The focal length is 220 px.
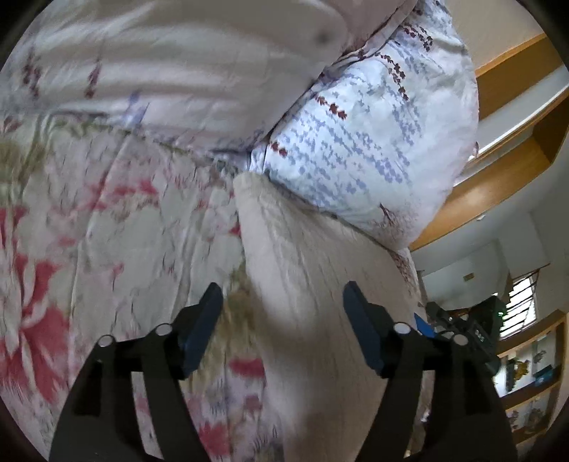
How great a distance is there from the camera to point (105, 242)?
9.4 cm

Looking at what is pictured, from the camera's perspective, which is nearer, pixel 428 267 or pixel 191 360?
pixel 191 360

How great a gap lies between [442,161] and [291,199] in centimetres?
24.6

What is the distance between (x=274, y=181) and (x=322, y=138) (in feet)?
0.208

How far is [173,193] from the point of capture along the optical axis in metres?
0.142

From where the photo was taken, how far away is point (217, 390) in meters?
0.104

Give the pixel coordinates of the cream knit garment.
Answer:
[306, 270]

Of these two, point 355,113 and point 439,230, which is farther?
point 439,230

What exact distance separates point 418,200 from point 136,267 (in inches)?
13.60

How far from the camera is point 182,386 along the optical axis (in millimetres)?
92

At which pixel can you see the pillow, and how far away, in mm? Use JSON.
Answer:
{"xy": [373, 135], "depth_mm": 197}

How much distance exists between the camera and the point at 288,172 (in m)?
0.206

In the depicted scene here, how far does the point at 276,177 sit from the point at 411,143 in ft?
0.564

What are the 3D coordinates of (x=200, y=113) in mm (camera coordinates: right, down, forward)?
(-60, -87, 136)

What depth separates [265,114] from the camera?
0.169 m

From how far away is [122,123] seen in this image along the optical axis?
11.5cm

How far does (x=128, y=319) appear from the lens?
8.7cm

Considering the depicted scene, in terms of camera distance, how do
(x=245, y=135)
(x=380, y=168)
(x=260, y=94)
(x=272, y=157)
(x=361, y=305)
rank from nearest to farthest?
1. (x=361, y=305)
2. (x=260, y=94)
3. (x=245, y=135)
4. (x=272, y=157)
5. (x=380, y=168)

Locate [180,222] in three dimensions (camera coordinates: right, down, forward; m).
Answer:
(-0.070, -0.006, 0.138)
